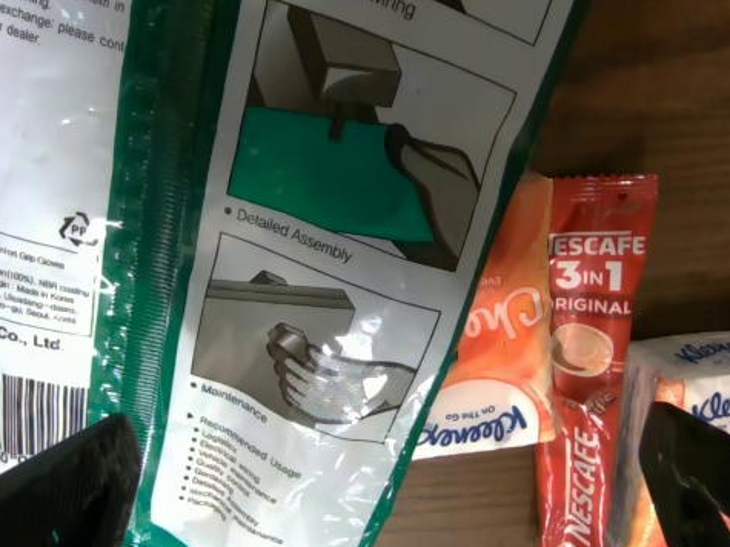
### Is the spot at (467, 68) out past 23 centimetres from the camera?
no

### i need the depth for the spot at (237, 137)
around 10.0 centimetres

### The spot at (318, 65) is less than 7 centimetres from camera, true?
no

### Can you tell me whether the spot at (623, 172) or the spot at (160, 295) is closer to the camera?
the spot at (160, 295)

